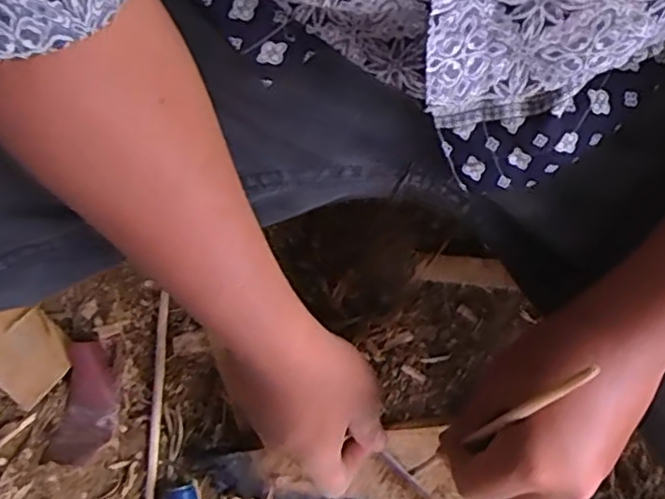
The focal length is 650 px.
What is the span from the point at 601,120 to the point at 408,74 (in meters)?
0.100

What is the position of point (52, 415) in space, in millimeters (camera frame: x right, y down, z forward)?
(-216, 128, 499)

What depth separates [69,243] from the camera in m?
0.340

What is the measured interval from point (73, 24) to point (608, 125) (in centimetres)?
23.8

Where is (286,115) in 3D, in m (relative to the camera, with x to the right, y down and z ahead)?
(-0.024, -0.069, 0.331)

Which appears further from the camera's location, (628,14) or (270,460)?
(270,460)

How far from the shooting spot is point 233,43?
1.011 feet

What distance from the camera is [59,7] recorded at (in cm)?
22.4

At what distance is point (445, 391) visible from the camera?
0.503 meters

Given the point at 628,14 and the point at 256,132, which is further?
the point at 256,132

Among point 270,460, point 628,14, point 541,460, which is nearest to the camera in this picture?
point 628,14

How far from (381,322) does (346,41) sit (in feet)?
0.842

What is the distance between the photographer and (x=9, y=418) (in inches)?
19.54

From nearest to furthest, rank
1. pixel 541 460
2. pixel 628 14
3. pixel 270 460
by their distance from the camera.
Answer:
pixel 628 14
pixel 541 460
pixel 270 460

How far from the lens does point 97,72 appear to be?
24.9 centimetres

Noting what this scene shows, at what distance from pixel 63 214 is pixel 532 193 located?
0.243 metres

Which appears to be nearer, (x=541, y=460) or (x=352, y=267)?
(x=541, y=460)

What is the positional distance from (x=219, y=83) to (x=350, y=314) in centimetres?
24.2

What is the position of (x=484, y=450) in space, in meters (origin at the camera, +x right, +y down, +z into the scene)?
(0.081, 0.107, 0.343)

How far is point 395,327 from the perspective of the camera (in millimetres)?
502

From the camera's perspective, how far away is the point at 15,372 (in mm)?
490

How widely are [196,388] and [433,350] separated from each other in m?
0.188

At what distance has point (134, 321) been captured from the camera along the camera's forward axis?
50.7cm
